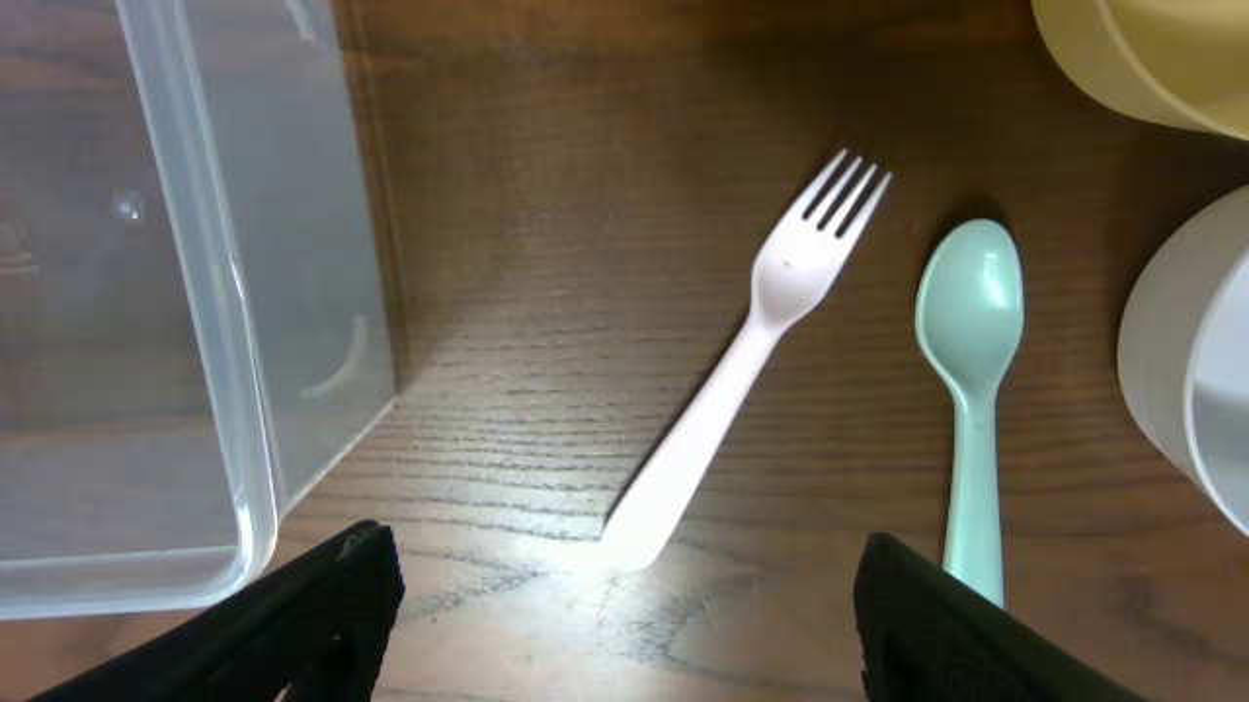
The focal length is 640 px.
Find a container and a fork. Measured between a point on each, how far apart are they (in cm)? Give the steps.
Container: at (188, 186), depth ≈ 11.0 cm
Fork: at (808, 244), depth ≈ 20.3 cm
Difference across the image ≈ 13.7 cm
Depth difference = 20.3 - 11.0 = 9.3 cm
Distance = √(difference across the image² + depth difference²) = √(13.7² + 9.3²) = 16.6 cm
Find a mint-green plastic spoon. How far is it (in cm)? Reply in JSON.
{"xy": [968, 305], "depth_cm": 19.8}
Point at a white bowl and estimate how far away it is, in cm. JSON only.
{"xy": [1185, 314], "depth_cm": 16.9}
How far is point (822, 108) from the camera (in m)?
0.197
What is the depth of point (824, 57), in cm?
19.4
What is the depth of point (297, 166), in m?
0.211
